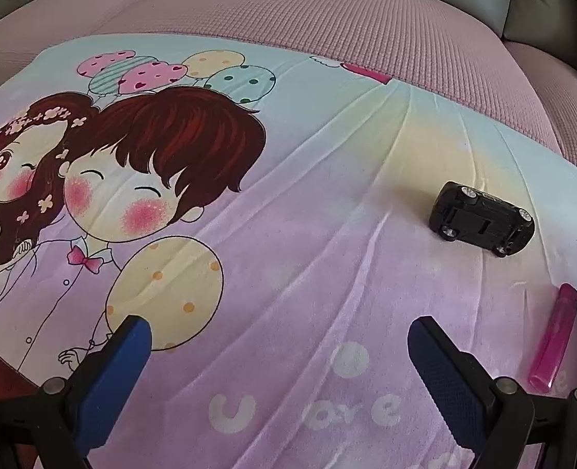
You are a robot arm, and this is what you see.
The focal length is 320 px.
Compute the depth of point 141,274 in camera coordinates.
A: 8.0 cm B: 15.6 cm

B

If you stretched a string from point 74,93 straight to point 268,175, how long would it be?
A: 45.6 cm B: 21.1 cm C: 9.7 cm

B

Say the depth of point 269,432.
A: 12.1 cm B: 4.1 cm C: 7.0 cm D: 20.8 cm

A

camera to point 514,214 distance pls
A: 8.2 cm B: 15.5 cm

B

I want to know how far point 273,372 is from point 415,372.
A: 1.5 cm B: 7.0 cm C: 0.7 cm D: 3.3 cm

B

